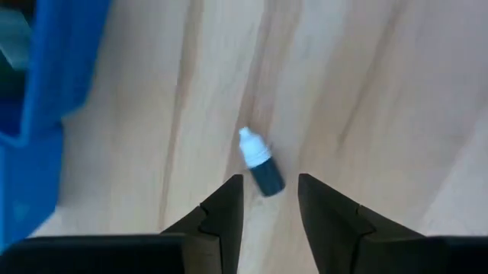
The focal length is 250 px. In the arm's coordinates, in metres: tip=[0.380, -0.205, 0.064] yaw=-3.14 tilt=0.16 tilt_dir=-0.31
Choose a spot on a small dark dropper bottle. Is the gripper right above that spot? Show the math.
Small dark dropper bottle: pixel (256, 154)
Going straight down, the gripper lands at: (275, 137)
Error right in the picture: about -0.012 m
Error up in the picture: about -0.008 m
Picture right, in the arm's axes = (cos(yaw), sin(yaw)) = (cos(-3.14), sin(-3.14)) = (-1.000, -0.002)
Picture up, in the arm's axes = (-sin(yaw), cos(yaw)) = (0.002, -1.000)
Move = error right * picture right + error up * picture up = -0.012 * (-1.000, -0.002) + (-0.008) * (0.002, -1.000) = (0.012, 0.008) m
New position = tip + move = (0.380, -0.205) + (0.012, 0.008) = (0.392, -0.197) m
Length of the move = sqrt(0.012^2 + 0.008^2) = 0.014 m
Lined up (within 0.02 m)? 0.014 < 0.02, so yes
